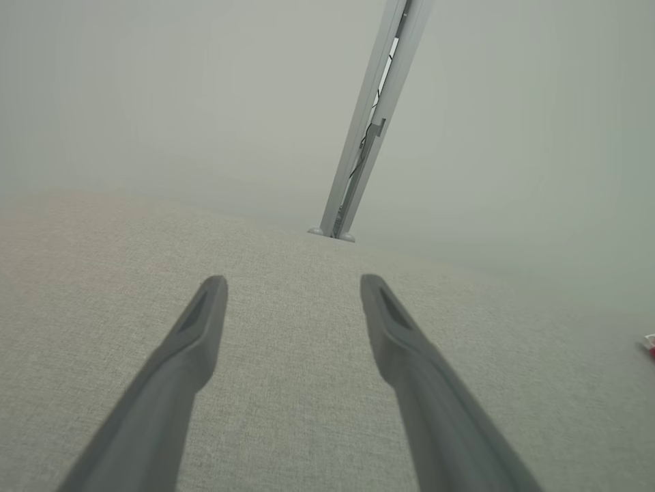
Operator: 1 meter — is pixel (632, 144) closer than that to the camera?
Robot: Yes.
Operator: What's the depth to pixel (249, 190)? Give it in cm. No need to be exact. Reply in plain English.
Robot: Pixel (249, 190) lies at roughly 70 centimeters from the camera.
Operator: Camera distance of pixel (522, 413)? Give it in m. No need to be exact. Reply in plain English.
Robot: Pixel (522, 413) lies at roughly 0.28 meters from the camera.
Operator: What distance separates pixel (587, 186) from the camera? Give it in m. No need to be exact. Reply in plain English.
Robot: The camera sees pixel (587, 186) at a depth of 0.72 meters.
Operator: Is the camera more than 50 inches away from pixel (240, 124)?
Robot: No.
